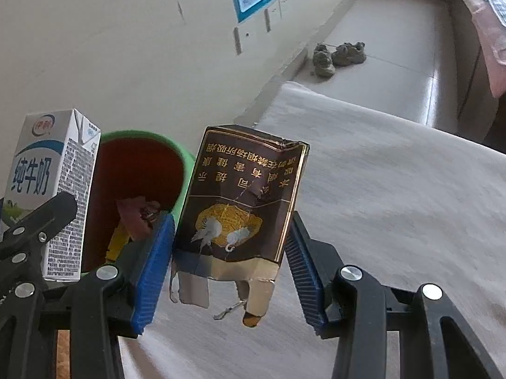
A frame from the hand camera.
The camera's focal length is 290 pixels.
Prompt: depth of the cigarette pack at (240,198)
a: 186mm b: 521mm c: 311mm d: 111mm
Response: d

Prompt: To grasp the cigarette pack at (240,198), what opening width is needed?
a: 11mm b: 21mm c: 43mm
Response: c

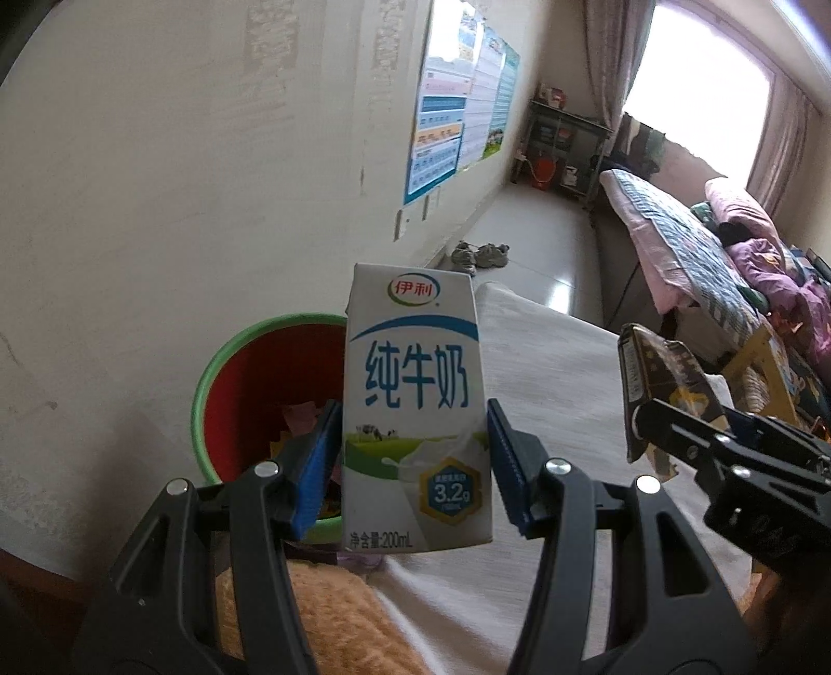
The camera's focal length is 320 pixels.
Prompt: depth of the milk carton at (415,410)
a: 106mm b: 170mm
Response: a

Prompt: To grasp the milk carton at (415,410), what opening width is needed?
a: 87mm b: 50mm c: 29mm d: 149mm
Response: b

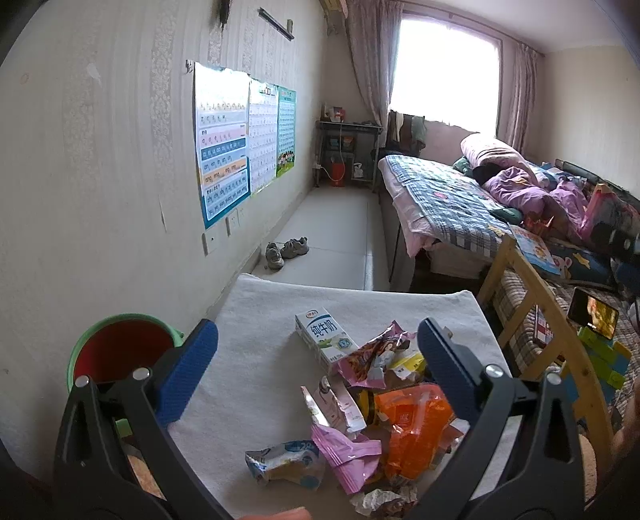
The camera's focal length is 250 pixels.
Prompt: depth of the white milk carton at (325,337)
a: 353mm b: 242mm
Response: a

